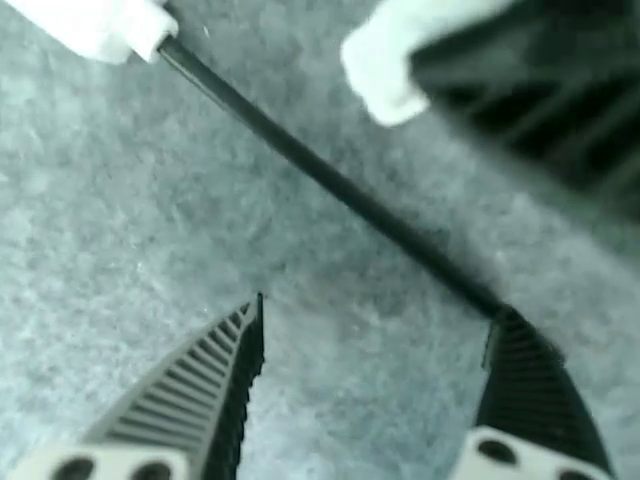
> Report the depth value at the spot at pixel (162, 109).
About 0.101 meters
> From the camera, how far is the spot at pixel (457, 308)?
About 0.109 meters
> Can you tell how far the spot at pixel (601, 22) is from the camera?
About 0.088 meters
